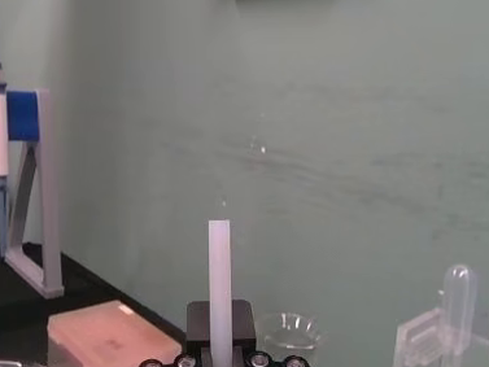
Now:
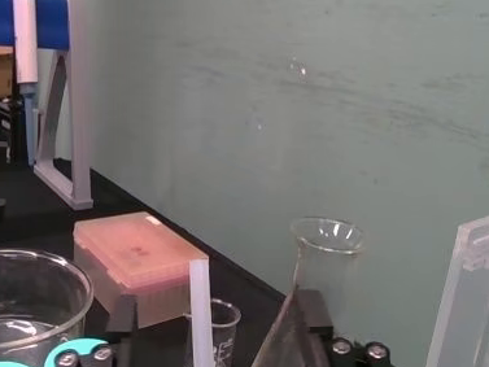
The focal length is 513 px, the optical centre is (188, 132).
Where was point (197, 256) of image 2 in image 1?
[170, 346]
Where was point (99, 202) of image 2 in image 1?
[70, 289]
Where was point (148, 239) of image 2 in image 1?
[122, 330]
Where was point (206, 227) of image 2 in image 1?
[176, 303]
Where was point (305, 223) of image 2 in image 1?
[269, 319]
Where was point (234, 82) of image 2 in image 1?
[197, 159]
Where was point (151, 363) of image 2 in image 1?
out of view
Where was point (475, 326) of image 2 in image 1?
out of view
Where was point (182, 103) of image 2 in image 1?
[148, 179]
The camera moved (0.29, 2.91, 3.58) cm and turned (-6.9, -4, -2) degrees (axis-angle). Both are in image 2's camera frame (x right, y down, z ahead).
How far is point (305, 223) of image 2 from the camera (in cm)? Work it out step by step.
Match in image 1: (269, 319)
Lens distortion: small
Corrected for the turn = (269, 319) rotated by (6.9, 4, 2) degrees = (297, 257)
Disparity in y = 257 - 223 = 34 px
Pixels from centre = 257 - 132 = 125 px
Depth = (focal length * move down - pixels from centre * move ahead) / disparity = (513 * 2.91 - 125 * 3.58) / 34 = (1492.83 - 447.5) / 34 = 1045.33 / 34 = 30.7 cm
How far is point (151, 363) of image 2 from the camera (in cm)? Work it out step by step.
Match in image 1: out of view, so can't triangulate
Depth: about 39.3 cm
